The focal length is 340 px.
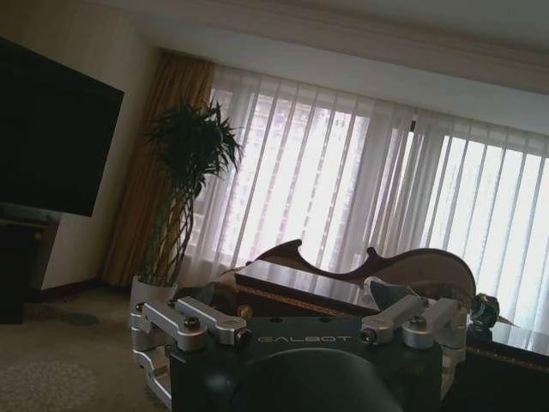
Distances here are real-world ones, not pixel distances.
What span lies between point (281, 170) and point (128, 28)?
5.482 feet

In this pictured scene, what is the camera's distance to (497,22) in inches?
79.72

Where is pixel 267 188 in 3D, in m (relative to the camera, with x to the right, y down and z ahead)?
(-0.081, -0.190, 3.178)

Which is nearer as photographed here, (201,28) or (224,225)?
(201,28)

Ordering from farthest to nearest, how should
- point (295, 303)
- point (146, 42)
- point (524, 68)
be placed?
point (146, 42) > point (524, 68) > point (295, 303)

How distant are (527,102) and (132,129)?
311.5cm

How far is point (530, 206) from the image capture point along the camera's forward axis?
3035 mm

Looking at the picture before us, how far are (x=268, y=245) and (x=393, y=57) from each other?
5.954ft

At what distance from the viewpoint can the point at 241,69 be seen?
3210mm

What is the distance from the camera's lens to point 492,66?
2252mm

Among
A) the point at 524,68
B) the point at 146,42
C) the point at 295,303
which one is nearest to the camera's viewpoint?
the point at 295,303

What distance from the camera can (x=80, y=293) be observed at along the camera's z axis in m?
2.82

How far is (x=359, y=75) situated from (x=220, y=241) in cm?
186.2

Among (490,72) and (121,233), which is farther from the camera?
(121,233)

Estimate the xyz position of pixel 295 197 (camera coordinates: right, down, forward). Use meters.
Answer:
(0.182, -0.101, 3.156)

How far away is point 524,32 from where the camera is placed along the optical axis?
2.05m

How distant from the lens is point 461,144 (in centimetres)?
311.4

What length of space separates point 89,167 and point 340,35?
76.42 inches

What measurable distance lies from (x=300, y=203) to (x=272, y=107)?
0.95 m

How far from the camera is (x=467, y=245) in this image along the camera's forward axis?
10.001 ft

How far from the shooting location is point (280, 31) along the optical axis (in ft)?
7.70

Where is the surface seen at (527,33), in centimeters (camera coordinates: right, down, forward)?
(151.9, -106.1, 204.9)
